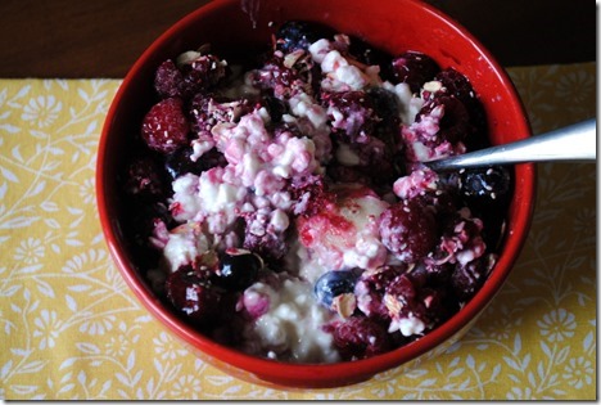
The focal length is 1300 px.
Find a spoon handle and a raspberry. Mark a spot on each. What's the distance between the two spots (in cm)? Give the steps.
Spoon handle: at (532, 149), depth ~ 41.8 cm
Raspberry: at (358, 337), depth ~ 42.2 cm
Gap in the image plane ~ 8.2 cm
Depth gap = 42.2 - 41.8 = 0.4 cm
Straight-line distance = sqrt(gap in the image plane**2 + depth gap**2) = sqrt(8.2**2 + 0.4**2) = 8.2 cm
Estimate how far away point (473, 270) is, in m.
0.429
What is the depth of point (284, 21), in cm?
48.3
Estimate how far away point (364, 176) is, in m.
0.454
